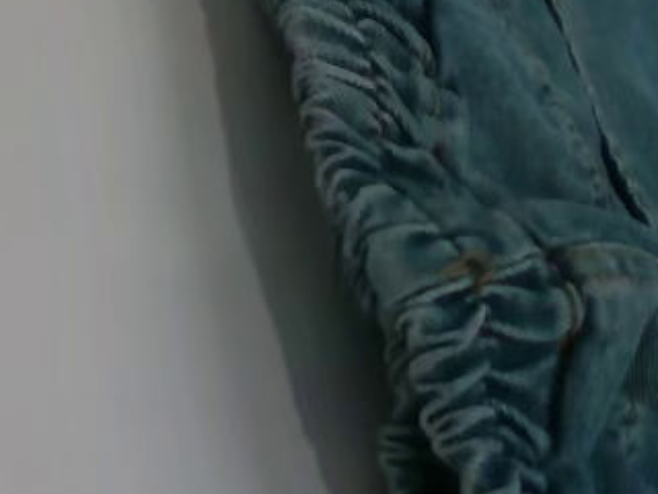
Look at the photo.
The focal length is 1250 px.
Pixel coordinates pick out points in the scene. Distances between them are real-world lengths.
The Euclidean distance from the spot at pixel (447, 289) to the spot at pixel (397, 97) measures 0.057 m.
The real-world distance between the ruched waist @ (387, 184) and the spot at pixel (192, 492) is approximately 0.075 m.
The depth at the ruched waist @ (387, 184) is 0.257 m.
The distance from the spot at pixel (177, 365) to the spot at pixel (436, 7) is 0.126 m.
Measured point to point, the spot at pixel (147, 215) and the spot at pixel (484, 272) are 0.066 m apart.
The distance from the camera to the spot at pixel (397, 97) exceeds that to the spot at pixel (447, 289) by 0.039 m.
